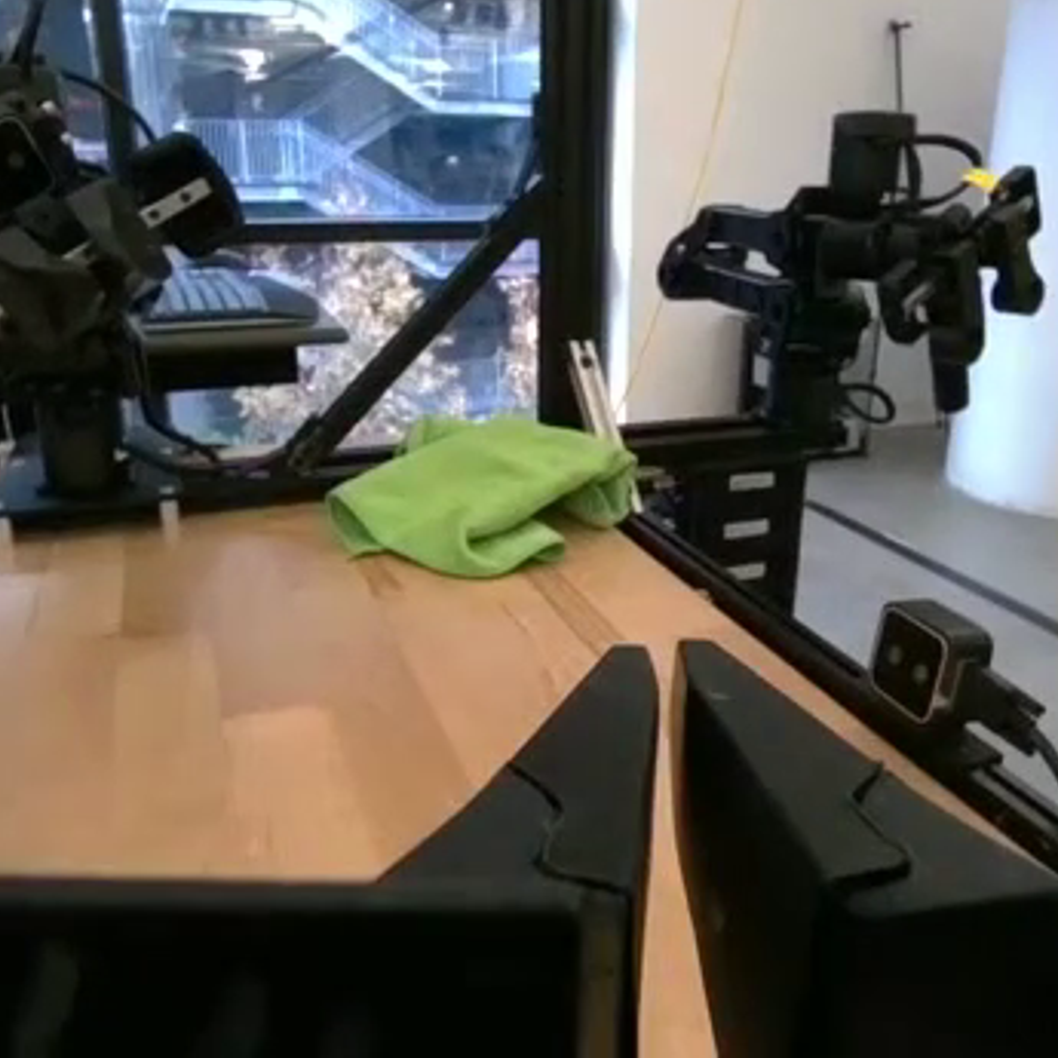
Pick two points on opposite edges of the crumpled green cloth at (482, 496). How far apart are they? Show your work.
Real span ~ 23.5 cm
Endpoints: (326, 496), (636, 496)
Span in pixels = 636 - 326 = 310 px
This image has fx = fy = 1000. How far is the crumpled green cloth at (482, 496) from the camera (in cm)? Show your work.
Depth = focal length * real span / span in pixels = 1000 * 23.5 / 310 = 75.8 cm
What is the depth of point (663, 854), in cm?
39.4
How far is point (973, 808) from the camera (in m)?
0.438
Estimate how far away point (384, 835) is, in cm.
40.3
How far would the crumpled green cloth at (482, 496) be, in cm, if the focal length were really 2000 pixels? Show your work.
Depth = focal length * real span / span in pixels = 2000 * 23.5 / 310 = 151.6 cm
